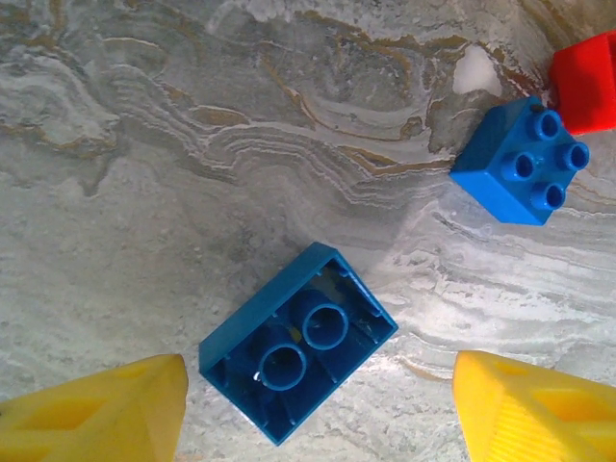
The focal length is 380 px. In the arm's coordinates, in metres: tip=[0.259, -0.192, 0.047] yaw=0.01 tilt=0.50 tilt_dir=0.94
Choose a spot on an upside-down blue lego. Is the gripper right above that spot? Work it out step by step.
Upside-down blue lego: at (297, 342)
Going straight down, the gripper lands at: (304, 355)
Offset right in the image ≈ 0.001 m
Offset up in the image ≈ 0.001 m
Image right, in the arm's axes = (cos(yaw), sin(yaw)) = (cos(0.01), sin(0.01)) = (1.000, 0.010)
Image up, in the arm's axes = (-sin(yaw), cos(yaw)) = (-0.010, 1.000)
Move = offset right × image right + offset up × image up = 0.001 × (1.000, 0.010) + 0.001 × (-0.010, 1.000) = (0.001, 0.001) m
Target = tip + move = (0.259, -0.192) + (0.001, 0.001) = (0.260, -0.191) m
Length of the move = √(0.001² + 0.001²) = 0.001 m
Lined up (within 0.02 m)? 0.001 < 0.02, so yes
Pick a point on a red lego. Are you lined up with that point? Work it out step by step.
Red lego: at (587, 82)
Going straight down, the gripper lands at: (304, 355)
Offset right in the image ≈ 0.105 m
Offset up in the image ≈ 0.085 m
Image right, in the arm's axes = (cos(yaw), sin(yaw)) = (cos(0.01), sin(0.01)) = (1.000, 0.010)
Image up, in the arm's axes = (-sin(yaw), cos(yaw)) = (-0.010, 1.000)
Move = offset right × image right + offset up × image up = 0.105 × (1.000, 0.010) + 0.085 × (-0.010, 1.000) = (0.104, 0.086) m
Target = tip + move = (0.259, -0.192) + (0.104, 0.086) = (0.363, -0.106) m
Length of the move = √(0.104² + 0.086²) = 0.135 m
Lined up (within 0.02 m)? 0.135 ≥ 0.02, so no
